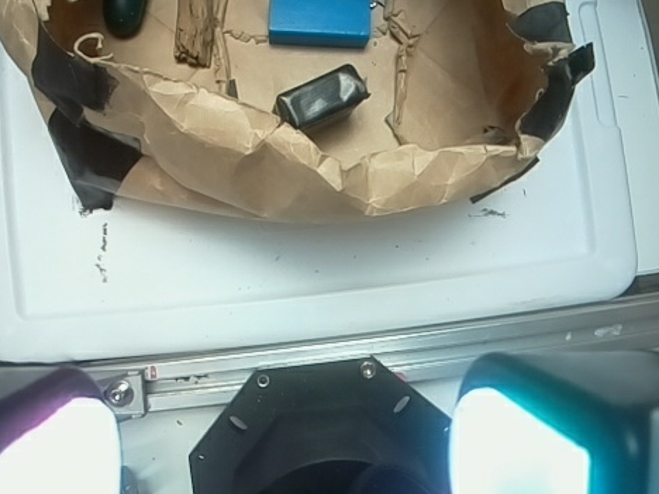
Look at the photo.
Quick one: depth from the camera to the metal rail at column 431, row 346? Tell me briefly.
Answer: 0.295 m.
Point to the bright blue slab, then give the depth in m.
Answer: column 320, row 16, 0.277 m
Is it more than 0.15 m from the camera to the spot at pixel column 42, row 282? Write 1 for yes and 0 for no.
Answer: 1
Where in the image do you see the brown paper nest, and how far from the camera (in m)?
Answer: column 248, row 156, 0.171 m
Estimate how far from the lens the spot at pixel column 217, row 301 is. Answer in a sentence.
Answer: Its depth is about 0.280 m.
